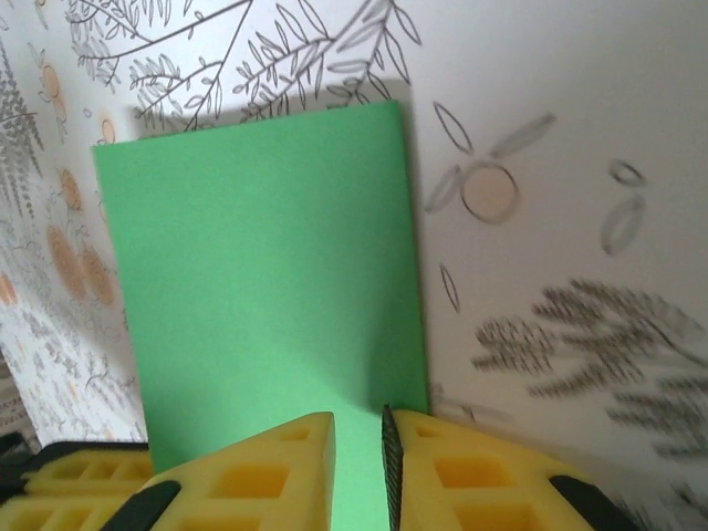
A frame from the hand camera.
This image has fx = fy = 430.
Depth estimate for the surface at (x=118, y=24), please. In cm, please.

11.8 cm

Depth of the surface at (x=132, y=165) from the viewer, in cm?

10.9 cm

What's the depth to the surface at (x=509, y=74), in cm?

5.9 cm

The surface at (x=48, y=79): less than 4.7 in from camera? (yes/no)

no

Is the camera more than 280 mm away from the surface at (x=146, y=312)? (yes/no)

no

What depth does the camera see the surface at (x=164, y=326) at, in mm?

120 mm

